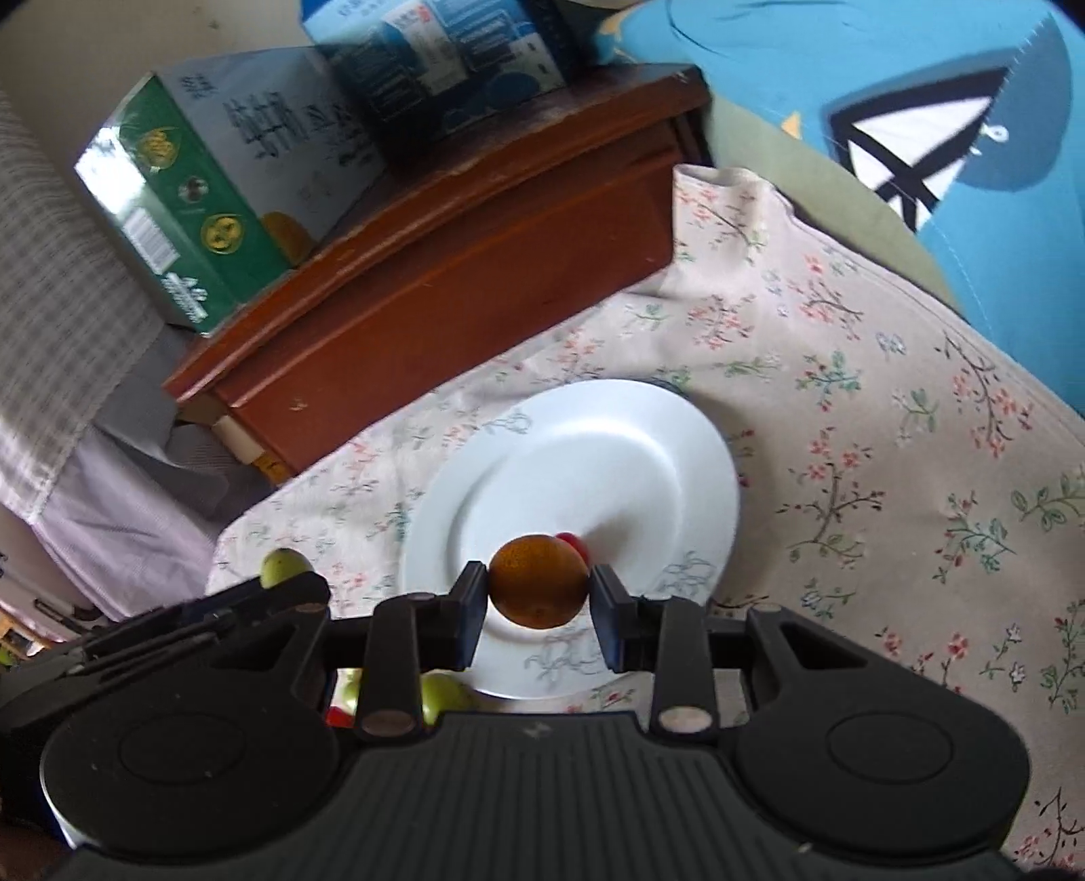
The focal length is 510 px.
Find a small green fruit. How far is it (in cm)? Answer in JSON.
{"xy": [280, 564], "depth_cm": 19.1}
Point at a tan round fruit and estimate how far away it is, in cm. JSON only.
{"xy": [536, 576], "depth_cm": 13.8}
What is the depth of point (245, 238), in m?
0.29
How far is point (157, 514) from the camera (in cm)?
51.0
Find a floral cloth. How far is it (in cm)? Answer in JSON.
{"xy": [913, 478], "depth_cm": 19.9}
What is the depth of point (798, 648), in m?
0.07
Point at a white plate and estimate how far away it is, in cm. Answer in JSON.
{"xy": [619, 463], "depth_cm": 29.5}
